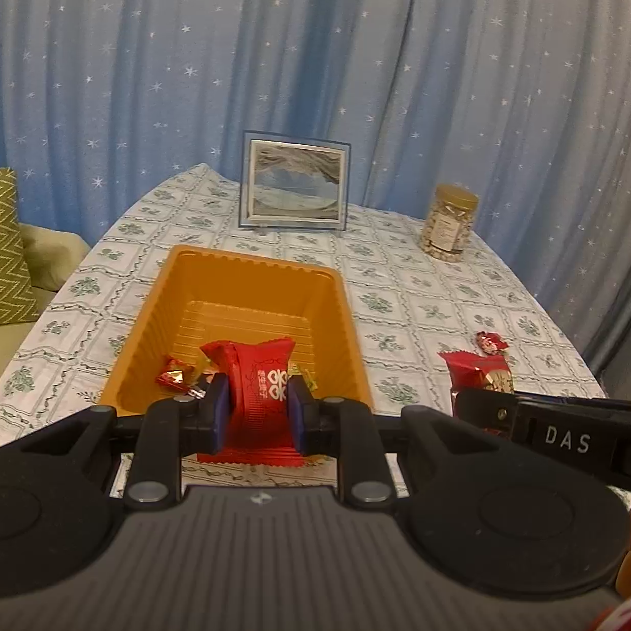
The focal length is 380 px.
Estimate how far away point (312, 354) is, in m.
0.438
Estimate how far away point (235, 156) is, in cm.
92.7
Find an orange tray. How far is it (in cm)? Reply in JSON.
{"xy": [250, 278], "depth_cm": 48.0}
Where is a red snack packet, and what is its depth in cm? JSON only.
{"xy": [255, 391], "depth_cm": 14.4}
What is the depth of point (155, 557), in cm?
4.4
